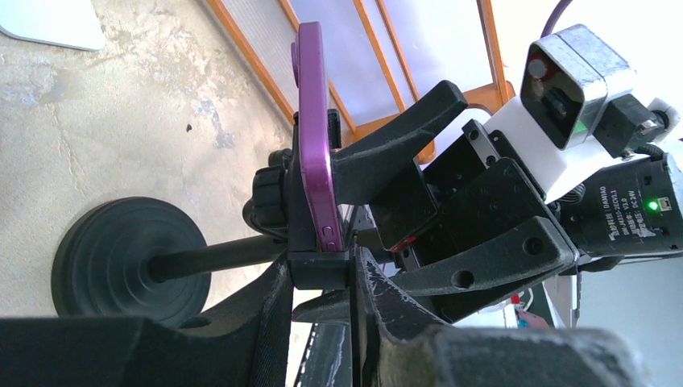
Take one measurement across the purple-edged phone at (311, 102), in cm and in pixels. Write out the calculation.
True size ≈ 8.1 cm
Endpoints: (304, 22), (325, 251)
Apparent size = √((325 - 304)² + (251 - 22)²) = 230 px
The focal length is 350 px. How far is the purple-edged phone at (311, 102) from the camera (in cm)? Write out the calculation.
Depth = focal length × true size / apparent size = 350 × 8.1 / 230 = 12.3 cm
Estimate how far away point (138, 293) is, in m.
0.240
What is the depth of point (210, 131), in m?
0.355
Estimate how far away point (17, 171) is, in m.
0.203
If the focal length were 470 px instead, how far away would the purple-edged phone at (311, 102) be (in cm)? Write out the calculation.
Depth = focal length × true size / apparent size = 470 × 8.1 / 230 = 16.6 cm
